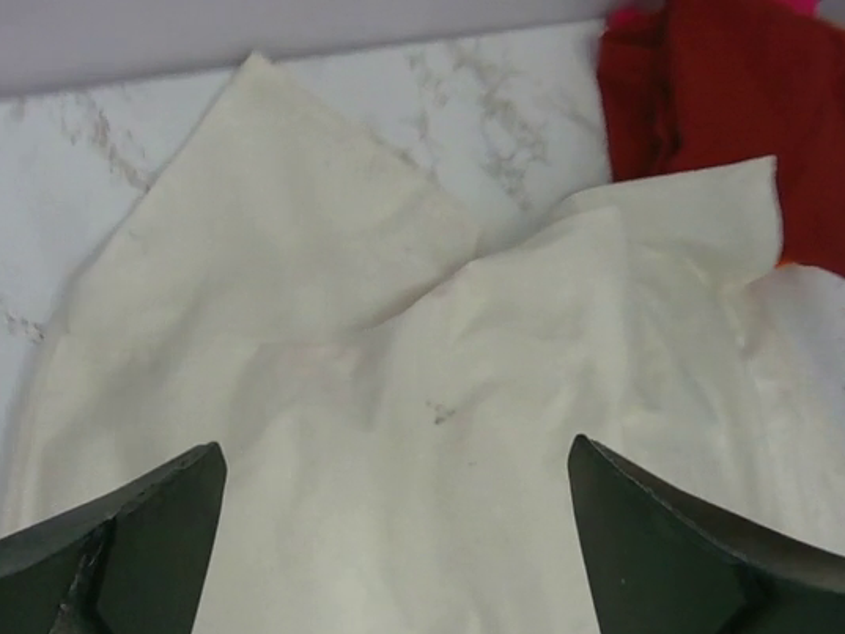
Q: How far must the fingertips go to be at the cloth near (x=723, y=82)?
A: Roughly 0.445 m.
